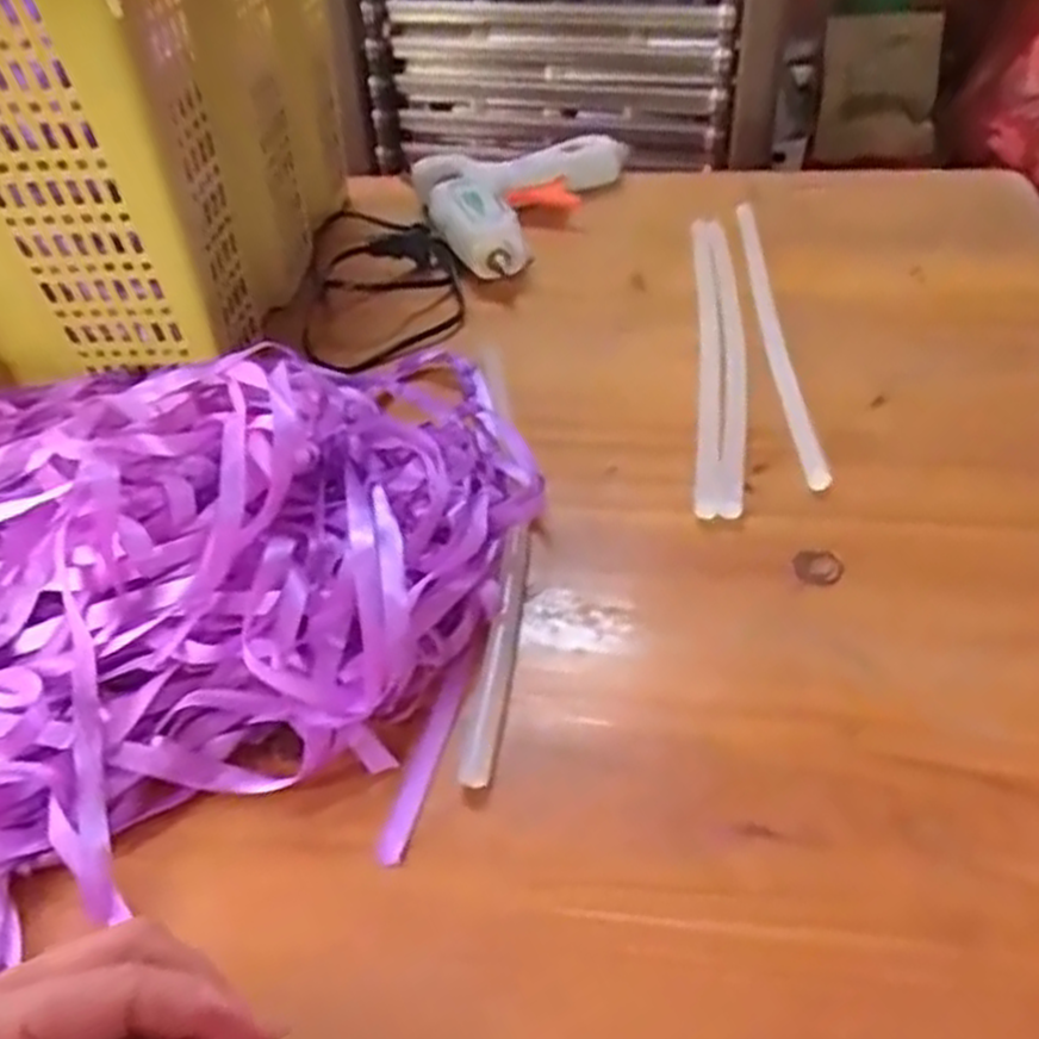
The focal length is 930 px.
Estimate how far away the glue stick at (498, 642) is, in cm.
40.2
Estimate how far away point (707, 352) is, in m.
0.56
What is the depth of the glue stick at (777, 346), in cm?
57.9
